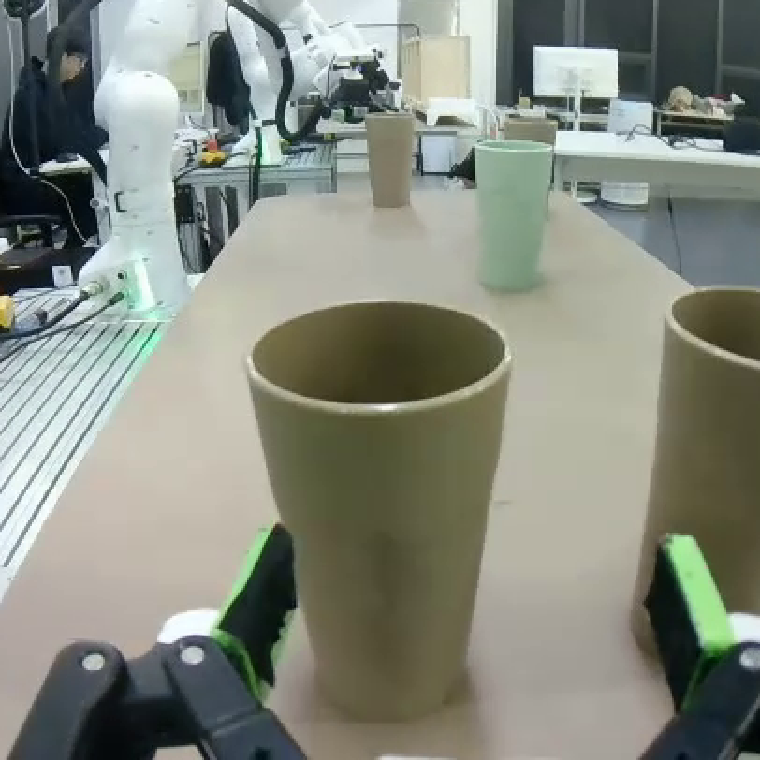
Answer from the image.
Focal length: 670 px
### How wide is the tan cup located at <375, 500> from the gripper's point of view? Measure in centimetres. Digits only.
7.0

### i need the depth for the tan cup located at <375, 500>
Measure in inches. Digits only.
7.6

